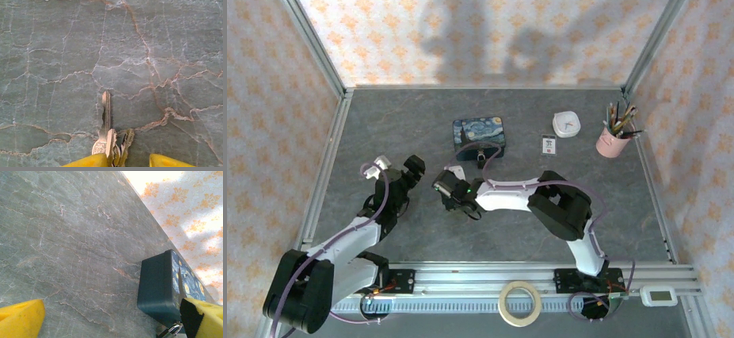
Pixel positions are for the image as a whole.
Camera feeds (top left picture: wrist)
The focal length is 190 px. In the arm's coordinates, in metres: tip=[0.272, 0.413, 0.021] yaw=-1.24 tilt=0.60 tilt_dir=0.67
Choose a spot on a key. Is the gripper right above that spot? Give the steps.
Key: pixel (105, 117)
Going straight down, the gripper lands at: (130, 161)
Gap right in the image ≈ -0.013 m
Gap up in the image ≈ 0.023 m
Image right, in the arm's axes = (cos(yaw), sin(yaw)) = (cos(-1.24), sin(-1.24)) = (0.325, -0.946)
Image up, in the arm's axes = (-sin(yaw), cos(yaw)) = (0.946, 0.325)
Move = gap right * image right + gap up * image up = -0.013 * (0.325, -0.946) + 0.023 * (0.946, 0.325) = (0.018, 0.020) m
Goal = tip + move = (0.272, 0.413) + (0.018, 0.020) = (0.290, 0.433) m
Distance to move = sqrt(0.018^2 + 0.020^2) = 0.027 m
Lined up (within 0.02 m)? 0.027 >= 0.02, so no
